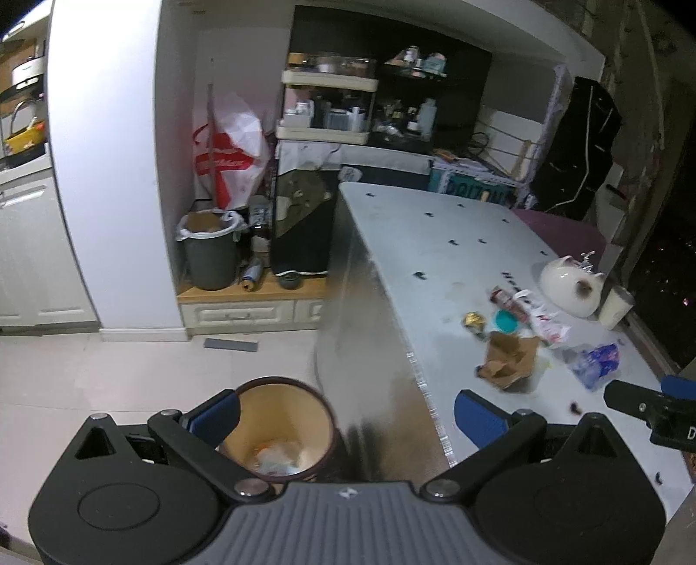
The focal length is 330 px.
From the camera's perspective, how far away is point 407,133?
1.089 meters

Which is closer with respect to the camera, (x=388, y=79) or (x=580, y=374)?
(x=580, y=374)

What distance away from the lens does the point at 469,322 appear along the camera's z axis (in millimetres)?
552

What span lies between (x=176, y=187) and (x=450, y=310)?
111.1cm

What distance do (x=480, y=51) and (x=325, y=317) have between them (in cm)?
148.2

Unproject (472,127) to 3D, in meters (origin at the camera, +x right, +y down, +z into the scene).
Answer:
(0.644, -0.981, 1.393)

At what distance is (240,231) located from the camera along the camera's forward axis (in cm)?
122.0

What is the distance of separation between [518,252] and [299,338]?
100.2cm

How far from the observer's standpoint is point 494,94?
1.188 metres

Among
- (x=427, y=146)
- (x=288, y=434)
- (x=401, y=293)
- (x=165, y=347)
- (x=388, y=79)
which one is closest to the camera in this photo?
(x=401, y=293)

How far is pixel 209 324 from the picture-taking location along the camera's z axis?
53.59 inches

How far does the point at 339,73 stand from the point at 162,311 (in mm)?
1173

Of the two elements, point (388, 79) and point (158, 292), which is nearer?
point (388, 79)

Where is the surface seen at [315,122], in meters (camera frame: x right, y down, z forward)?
(-0.114, -0.675, 0.979)

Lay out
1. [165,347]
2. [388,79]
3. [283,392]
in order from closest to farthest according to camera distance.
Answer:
[283,392] < [388,79] < [165,347]

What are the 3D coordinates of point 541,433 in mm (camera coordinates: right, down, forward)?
(59, 36, 82)

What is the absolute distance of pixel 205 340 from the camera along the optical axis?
1381 millimetres

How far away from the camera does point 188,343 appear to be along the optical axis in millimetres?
1349

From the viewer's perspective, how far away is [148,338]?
4.276 feet

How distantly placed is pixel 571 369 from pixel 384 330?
1.268 feet

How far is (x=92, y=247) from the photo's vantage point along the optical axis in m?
0.952

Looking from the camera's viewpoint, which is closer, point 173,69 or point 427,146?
point 173,69

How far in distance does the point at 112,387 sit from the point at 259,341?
2.348 feet
